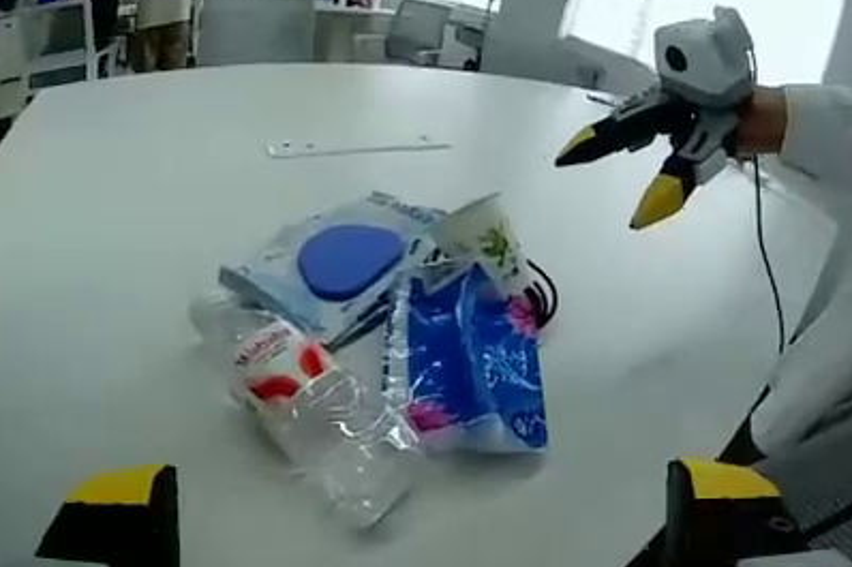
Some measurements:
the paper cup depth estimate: 345 mm.
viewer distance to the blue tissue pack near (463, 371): 271 mm.
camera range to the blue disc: 379 mm.
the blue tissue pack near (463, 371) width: 107 mm.
